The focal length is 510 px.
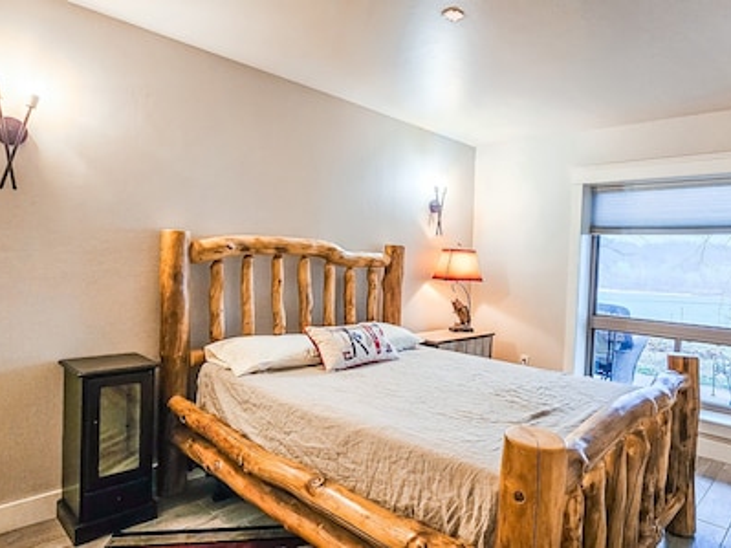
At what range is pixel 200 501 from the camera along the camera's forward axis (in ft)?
9.04

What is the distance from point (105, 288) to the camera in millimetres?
2671

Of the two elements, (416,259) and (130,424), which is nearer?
(130,424)

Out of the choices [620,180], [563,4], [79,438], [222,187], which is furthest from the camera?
[620,180]

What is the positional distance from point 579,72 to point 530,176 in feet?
4.88

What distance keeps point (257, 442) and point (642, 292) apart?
3012 millimetres

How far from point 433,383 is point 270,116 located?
190 cm

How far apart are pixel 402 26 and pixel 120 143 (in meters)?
1.51

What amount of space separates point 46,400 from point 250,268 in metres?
1.14

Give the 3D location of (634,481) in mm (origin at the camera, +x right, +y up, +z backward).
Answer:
(948, -728, -1683)

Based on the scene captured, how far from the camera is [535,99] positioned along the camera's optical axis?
3176 millimetres

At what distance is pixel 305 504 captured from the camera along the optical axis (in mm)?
2040

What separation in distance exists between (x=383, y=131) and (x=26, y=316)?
246 centimetres

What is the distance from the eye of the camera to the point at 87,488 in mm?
2387

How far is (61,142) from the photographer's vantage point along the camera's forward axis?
2500 mm

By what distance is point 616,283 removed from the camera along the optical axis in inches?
151

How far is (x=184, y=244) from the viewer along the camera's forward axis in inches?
109

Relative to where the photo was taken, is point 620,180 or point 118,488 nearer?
point 118,488

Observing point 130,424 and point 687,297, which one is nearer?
point 130,424

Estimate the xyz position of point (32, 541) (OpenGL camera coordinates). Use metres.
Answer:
(-1.45, -1.18, -2.40)

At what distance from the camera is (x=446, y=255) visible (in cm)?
406

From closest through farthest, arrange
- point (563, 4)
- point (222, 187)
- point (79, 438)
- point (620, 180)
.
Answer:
point (563, 4) < point (79, 438) < point (222, 187) < point (620, 180)

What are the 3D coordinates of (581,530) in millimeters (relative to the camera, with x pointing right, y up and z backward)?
(643, -760, -1437)
